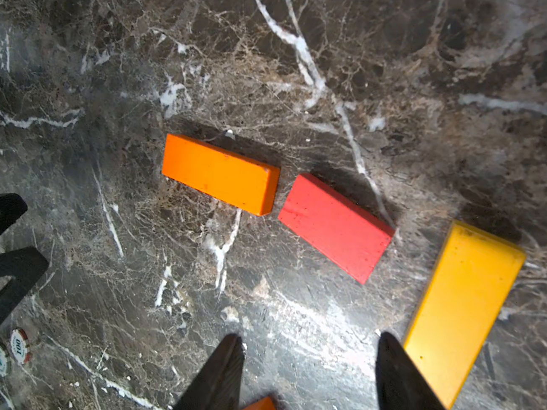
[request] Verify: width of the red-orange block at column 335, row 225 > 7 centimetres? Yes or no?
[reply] No.
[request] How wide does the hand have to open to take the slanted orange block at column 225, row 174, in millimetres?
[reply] 30 millimetres.
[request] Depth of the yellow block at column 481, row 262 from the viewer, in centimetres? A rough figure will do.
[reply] 13 centimetres.
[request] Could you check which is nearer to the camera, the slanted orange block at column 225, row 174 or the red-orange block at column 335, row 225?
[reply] The red-orange block.
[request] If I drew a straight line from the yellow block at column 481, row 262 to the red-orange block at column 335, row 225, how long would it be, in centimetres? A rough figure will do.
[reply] 7 centimetres.
